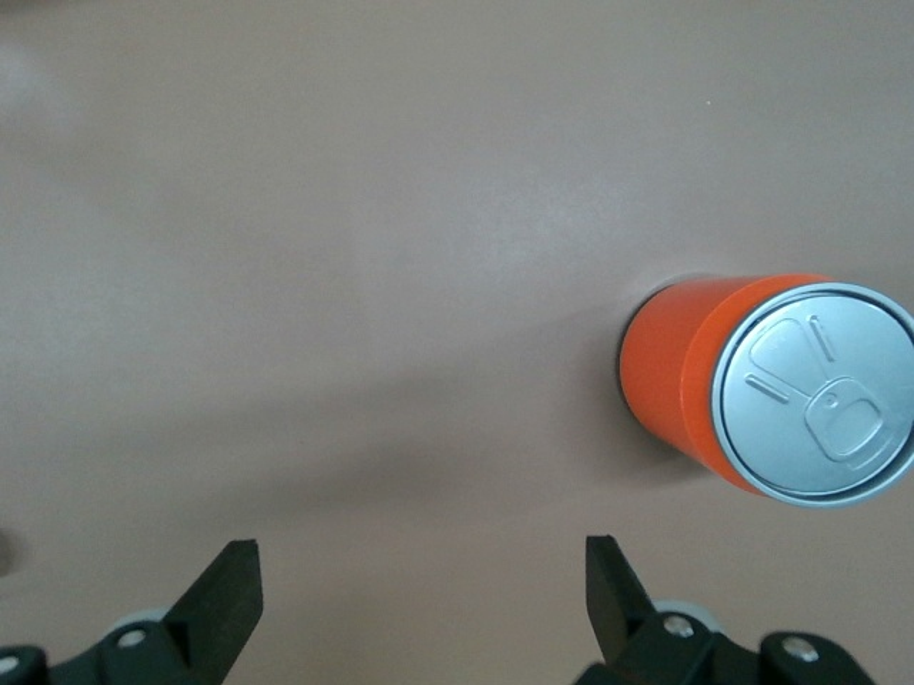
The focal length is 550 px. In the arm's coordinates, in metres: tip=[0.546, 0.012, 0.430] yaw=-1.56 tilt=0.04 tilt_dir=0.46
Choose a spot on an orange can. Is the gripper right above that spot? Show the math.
Orange can: pixel (764, 407)
Where the gripper would land: (454, 369)
Gap right in the image ≈ 0.228 m
Gap up in the image ≈ -0.006 m
Image right, in the arm's axes = (cos(yaw), sin(yaw)) = (cos(-1.56), sin(-1.56)) = (0.011, -1.000)
Image up, in the arm's axes = (-sin(yaw), cos(yaw)) = (1.000, 0.011)
Move = gap right × image right + gap up × image up = 0.228 × (0.011, -1.000) + (-0.006) × (1.000, 0.011) = (-0.003, -0.228) m
New position = tip + move = (0.546, 0.012) + (-0.003, -0.228) = (0.543, -0.216) m
Distance to move = √((-0.003)² + (-0.228)²) = 0.228 m
Lined up (within 0.02 m)? 0.228 ≥ 0.02, so no
